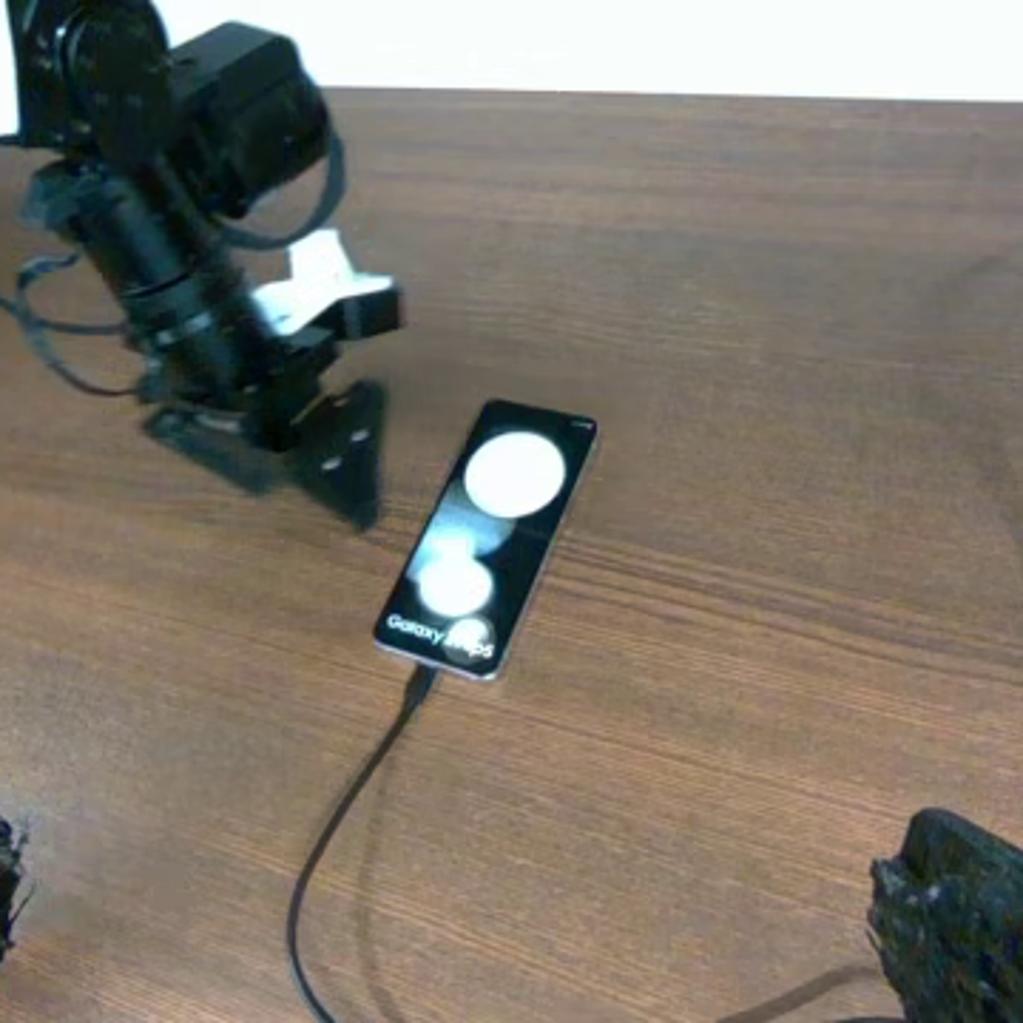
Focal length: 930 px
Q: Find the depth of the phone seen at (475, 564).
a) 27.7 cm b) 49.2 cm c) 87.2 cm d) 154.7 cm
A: b
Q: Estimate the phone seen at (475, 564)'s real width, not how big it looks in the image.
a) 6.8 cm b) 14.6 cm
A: a
